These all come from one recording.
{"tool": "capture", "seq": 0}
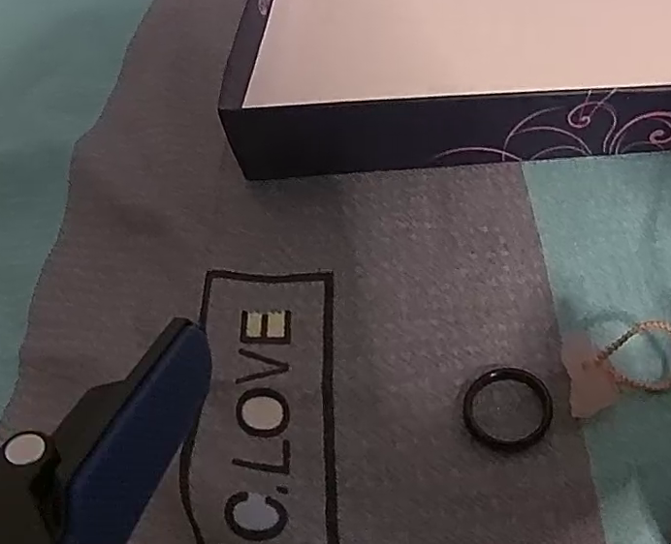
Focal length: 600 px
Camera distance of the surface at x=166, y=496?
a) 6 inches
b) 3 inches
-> a) 6 inches
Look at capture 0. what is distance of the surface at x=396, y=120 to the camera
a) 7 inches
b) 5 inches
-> a) 7 inches
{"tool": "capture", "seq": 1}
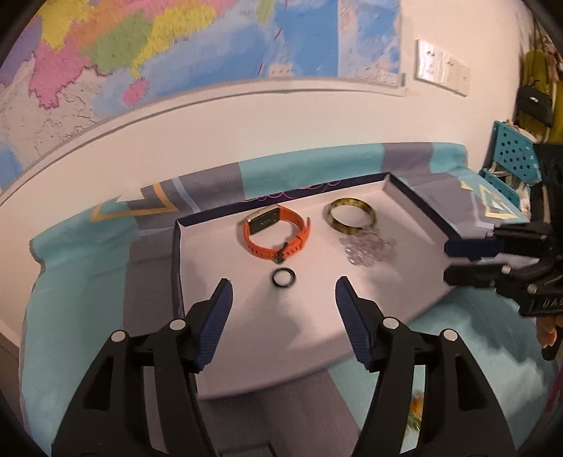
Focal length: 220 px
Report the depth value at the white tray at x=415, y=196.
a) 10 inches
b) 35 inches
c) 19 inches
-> a) 10 inches
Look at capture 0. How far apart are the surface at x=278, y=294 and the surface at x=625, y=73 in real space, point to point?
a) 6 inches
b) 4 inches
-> a) 6 inches
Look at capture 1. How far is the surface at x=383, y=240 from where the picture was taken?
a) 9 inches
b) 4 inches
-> a) 9 inches
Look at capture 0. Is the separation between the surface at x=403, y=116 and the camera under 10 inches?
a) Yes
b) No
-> a) Yes
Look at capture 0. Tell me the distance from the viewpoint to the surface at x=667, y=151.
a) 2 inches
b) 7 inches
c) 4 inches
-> b) 7 inches
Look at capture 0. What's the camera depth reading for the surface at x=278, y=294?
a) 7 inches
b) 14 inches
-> a) 7 inches
